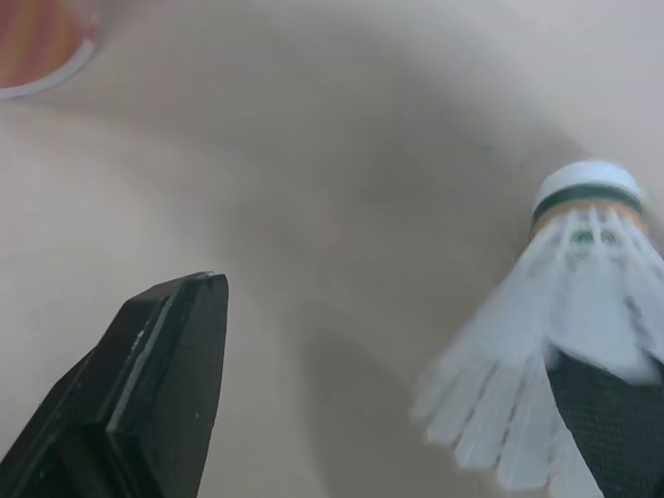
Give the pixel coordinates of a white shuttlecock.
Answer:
(570, 300)

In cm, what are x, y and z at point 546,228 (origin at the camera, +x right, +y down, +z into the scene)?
(5.8, -0.6, 12.1)

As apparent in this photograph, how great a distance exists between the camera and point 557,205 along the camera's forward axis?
12.3 cm

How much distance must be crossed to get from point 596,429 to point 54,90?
0.677ft

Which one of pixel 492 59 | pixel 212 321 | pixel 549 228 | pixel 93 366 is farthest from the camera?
pixel 492 59

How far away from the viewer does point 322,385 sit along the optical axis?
0.121 m

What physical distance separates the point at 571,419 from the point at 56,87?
8.01 inches

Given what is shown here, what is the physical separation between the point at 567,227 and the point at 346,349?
2.65 inches

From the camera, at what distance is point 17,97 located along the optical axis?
17.4cm

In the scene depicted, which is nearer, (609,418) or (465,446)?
(609,418)

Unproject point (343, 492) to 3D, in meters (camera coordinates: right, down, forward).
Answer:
(0.003, 0.060, 0.110)

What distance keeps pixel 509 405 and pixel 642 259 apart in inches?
1.91

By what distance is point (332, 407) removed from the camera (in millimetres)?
118

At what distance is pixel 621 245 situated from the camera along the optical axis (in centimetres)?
10.8

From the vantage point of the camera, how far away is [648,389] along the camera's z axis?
0.064 m

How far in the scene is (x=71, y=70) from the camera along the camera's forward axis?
6.82 inches

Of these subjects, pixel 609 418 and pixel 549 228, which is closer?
pixel 609 418

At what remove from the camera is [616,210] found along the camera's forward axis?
11.9 cm
